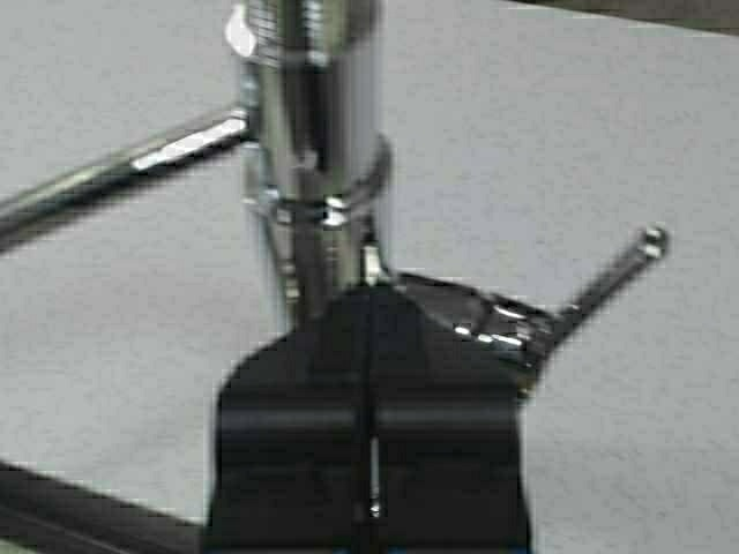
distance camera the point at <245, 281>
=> 46.1 centimetres
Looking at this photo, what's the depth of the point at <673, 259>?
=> 46.4 centimetres
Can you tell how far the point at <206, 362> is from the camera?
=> 43.5 centimetres
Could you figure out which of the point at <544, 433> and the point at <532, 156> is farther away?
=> The point at <532, 156>
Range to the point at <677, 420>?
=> 40.8 centimetres
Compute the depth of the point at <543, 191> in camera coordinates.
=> 49.6 centimetres
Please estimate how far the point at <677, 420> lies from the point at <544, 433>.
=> 7.4 centimetres
